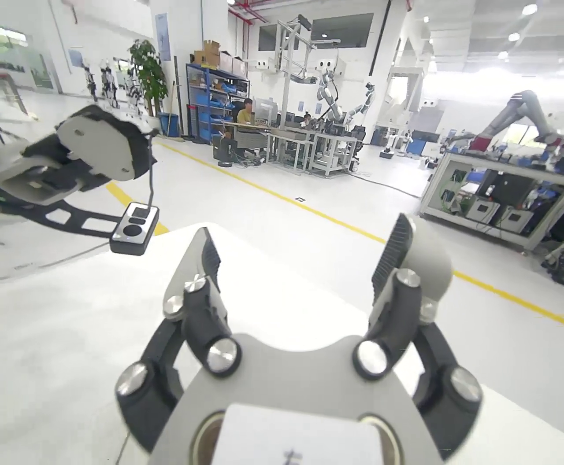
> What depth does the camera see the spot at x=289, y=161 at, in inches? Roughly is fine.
178 inches
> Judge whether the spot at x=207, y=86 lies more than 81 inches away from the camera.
yes
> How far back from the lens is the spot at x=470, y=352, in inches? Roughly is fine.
45 inches
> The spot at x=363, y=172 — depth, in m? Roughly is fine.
4.76 metres
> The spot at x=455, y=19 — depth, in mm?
4474 millimetres
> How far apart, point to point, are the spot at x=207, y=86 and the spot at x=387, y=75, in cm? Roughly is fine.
471 centimetres
